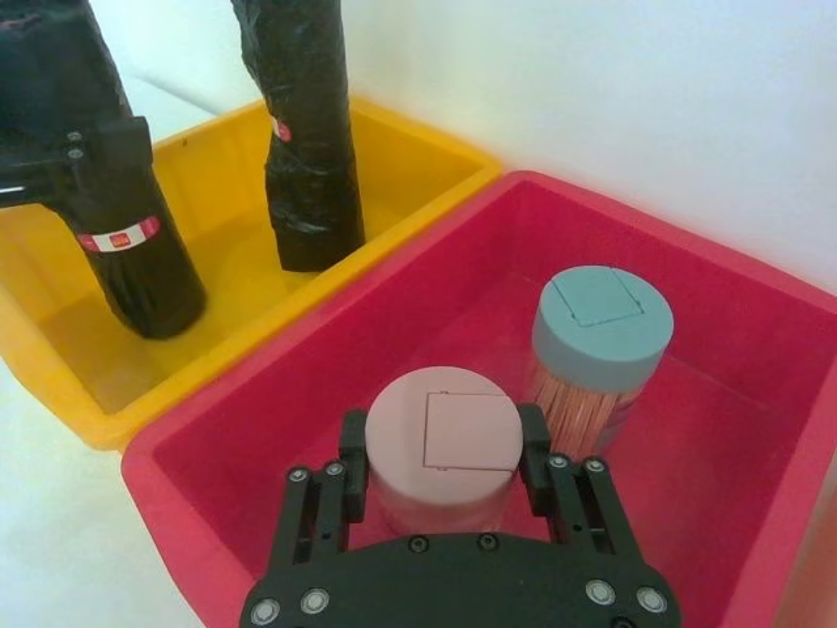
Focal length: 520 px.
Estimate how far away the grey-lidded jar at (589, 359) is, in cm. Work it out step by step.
Physical size ≈ 4.4 cm
Opposite edges: (532, 333), (644, 385)
Size in pixels = sqrt((644 - 532)^2 + (385 - 333)^2) = 123 px
Distance from the camera = focal length * physical size / size in pixels = 520 * 4.4 / 123 = 18.6 cm
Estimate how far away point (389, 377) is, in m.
0.26
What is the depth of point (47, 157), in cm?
18.3
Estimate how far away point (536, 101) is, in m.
0.28
